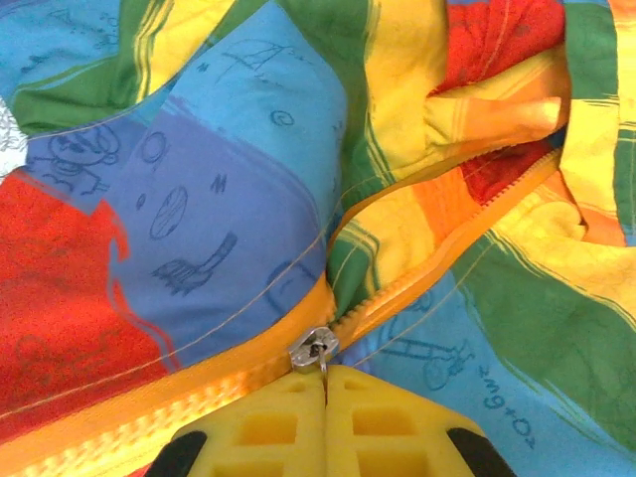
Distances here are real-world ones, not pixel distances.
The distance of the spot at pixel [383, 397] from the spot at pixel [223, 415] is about 3.0 cm.
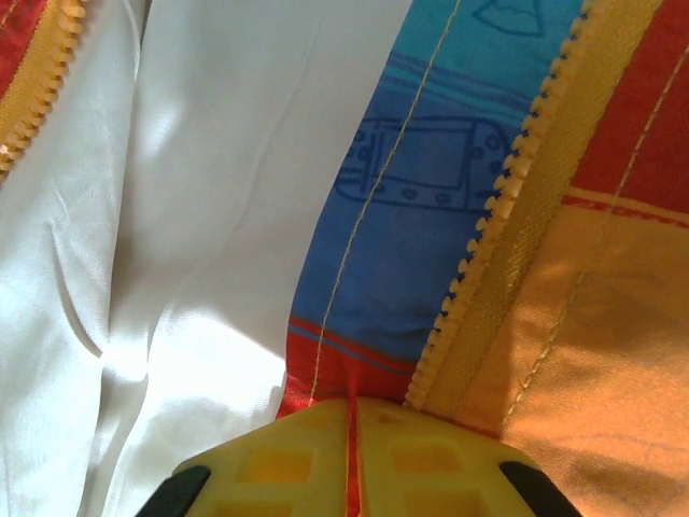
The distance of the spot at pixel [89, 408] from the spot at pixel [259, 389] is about 4.8 cm.
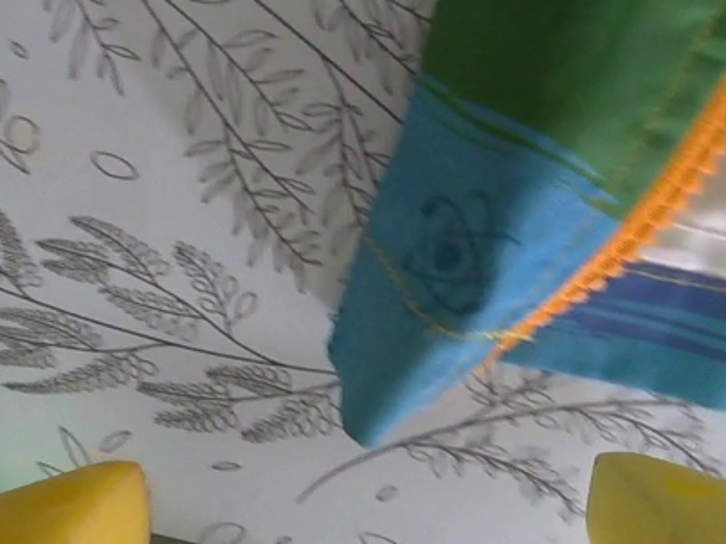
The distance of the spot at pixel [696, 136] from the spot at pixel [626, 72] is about 1.7 cm.
